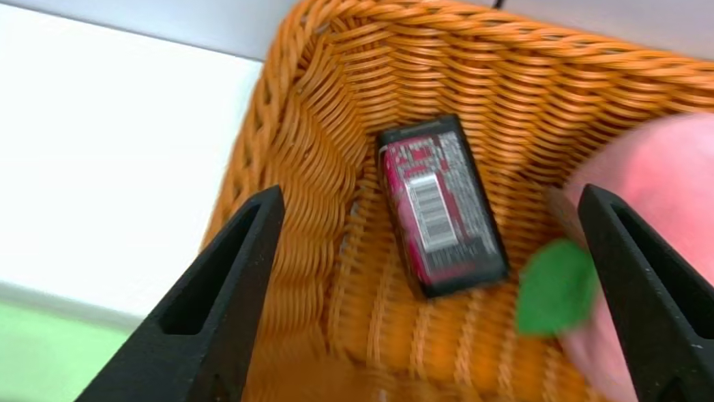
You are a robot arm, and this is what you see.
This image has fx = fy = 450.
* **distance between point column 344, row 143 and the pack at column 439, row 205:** 6.5 centimeters
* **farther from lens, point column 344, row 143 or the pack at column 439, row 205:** Point column 344, row 143
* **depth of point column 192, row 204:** 27.4 centimeters
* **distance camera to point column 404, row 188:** 20.5 centimeters
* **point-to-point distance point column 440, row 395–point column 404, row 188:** 10.2 centimeters
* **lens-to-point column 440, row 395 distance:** 20.9 centimeters
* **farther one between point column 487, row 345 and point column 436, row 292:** Point column 487, row 345
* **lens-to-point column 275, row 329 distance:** 19.0 centimeters
